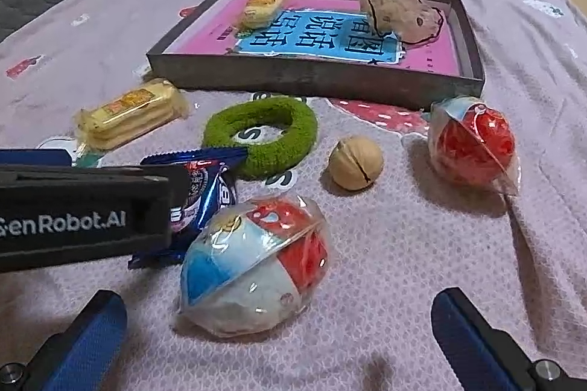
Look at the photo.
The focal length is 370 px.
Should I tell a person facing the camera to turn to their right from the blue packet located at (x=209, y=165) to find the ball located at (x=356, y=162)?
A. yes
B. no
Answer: B
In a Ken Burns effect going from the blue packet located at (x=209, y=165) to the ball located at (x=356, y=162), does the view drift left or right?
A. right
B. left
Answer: A
